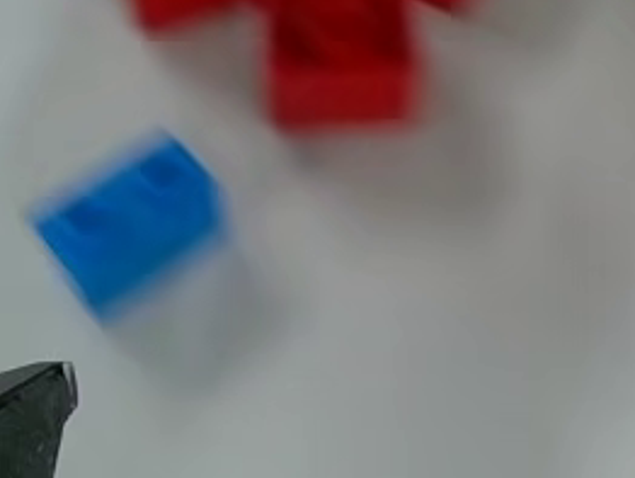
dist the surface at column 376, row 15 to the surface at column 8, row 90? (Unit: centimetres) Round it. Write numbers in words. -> nine centimetres
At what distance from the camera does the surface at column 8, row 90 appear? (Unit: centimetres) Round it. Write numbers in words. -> twenty-three centimetres
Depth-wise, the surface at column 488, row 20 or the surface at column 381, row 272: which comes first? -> the surface at column 381, row 272
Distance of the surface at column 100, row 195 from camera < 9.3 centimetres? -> no
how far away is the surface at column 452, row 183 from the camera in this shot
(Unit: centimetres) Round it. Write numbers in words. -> twenty-one centimetres
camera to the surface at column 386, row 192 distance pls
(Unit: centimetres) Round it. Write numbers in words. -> twenty-one centimetres
